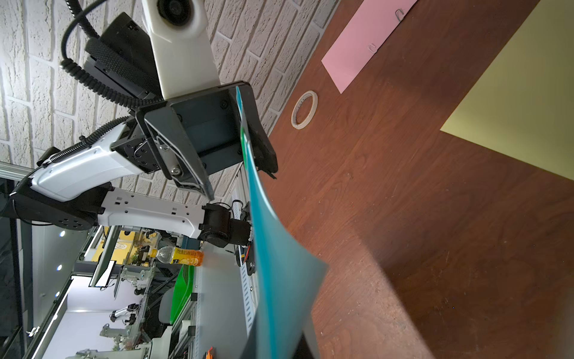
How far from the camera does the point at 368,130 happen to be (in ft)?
1.05

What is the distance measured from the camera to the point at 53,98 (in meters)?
0.55

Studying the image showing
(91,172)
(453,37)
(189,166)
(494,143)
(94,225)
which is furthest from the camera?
(94,225)

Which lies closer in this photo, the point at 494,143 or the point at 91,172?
the point at 494,143

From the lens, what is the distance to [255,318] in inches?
2.80

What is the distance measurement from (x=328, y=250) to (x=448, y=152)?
0.20m

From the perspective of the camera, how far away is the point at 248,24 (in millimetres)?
556

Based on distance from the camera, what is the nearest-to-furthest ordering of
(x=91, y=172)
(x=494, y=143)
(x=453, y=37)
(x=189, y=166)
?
1. (x=189, y=166)
2. (x=494, y=143)
3. (x=453, y=37)
4. (x=91, y=172)

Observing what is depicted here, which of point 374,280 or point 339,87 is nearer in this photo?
point 374,280

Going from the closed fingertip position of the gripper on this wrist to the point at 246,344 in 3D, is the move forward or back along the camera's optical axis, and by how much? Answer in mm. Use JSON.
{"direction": "back", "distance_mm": 34}

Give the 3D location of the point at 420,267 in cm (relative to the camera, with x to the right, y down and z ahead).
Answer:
(15.3, 9.0, 21.5)

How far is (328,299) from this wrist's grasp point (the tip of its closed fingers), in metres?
0.25

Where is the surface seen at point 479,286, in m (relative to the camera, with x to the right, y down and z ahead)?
(0.176, 0.090, 0.175)

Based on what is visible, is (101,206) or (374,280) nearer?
(374,280)

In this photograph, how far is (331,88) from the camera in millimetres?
433

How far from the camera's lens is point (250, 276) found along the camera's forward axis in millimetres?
502

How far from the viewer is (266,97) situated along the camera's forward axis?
671 mm

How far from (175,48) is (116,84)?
99 millimetres

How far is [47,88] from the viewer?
0.53m

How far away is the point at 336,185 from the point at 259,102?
0.44m

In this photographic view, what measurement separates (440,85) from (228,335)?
0.64 metres

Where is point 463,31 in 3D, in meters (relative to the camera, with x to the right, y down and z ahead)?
(0.224, -0.161, 0.241)

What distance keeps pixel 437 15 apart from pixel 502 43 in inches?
4.03

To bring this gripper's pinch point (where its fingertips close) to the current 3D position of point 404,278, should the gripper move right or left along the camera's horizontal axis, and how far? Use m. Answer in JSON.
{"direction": "right", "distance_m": 0.142}

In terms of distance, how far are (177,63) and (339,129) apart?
0.29m

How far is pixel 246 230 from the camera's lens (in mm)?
543

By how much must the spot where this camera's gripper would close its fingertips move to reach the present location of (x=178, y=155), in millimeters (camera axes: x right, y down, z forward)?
(-86, -68, 81)
